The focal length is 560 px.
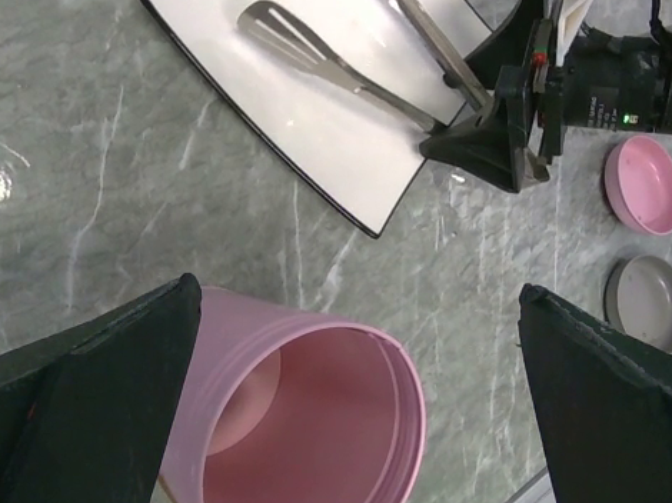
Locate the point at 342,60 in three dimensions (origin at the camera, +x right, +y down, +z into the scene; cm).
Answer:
(0.5, -13.5, 39.1)

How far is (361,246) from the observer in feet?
1.38

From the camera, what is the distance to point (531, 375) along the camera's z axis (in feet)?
0.45

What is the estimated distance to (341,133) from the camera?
0.39m

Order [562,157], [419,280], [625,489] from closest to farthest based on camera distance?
[625,489], [419,280], [562,157]

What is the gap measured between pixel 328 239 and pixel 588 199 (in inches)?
12.51

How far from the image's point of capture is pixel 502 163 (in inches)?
14.72

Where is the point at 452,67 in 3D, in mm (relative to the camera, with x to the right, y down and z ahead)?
(90, -142, 421)

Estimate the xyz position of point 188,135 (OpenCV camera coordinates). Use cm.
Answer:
(-9.1, -7.2, 35.1)

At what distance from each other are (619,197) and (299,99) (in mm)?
367

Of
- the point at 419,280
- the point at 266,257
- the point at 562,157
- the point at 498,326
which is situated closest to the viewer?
the point at 266,257

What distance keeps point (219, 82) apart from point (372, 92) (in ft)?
0.37

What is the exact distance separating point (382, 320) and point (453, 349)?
81 mm

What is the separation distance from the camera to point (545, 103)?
32.1cm

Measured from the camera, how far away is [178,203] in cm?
35.0

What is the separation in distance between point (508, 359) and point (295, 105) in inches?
11.90

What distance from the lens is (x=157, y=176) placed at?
343 mm

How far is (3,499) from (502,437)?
1.611 feet

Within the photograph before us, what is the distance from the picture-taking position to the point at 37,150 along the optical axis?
310mm

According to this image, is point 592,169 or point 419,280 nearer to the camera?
point 419,280

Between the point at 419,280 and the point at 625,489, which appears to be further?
the point at 419,280

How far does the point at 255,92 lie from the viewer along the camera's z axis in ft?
1.17

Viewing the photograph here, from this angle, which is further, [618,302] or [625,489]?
[618,302]
